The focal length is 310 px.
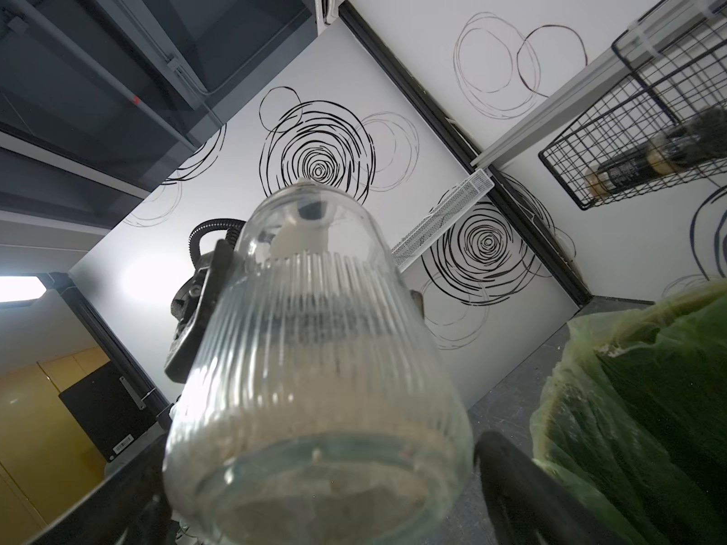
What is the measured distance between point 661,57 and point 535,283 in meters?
0.56

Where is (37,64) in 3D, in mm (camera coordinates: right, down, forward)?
(-2214, -1320, 1817)

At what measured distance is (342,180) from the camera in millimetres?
823

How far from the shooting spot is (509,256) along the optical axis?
86.0cm

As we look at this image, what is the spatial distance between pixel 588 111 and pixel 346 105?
54.6 cm

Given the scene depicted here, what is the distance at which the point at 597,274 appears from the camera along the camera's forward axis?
0.79 meters

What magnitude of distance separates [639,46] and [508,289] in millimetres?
555

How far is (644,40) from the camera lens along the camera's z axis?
0.38 m

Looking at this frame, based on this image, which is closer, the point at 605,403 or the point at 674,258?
the point at 605,403

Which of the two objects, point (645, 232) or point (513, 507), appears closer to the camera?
point (513, 507)

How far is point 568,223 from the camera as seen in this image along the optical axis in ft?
2.53

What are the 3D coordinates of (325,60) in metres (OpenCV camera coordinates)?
(-0.108, -0.540, 0.819)

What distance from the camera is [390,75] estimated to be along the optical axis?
2.703ft

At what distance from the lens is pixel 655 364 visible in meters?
0.25

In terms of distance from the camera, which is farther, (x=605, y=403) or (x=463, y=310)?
(x=463, y=310)

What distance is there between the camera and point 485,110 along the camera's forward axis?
71.4 centimetres

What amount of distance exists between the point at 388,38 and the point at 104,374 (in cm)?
116.9
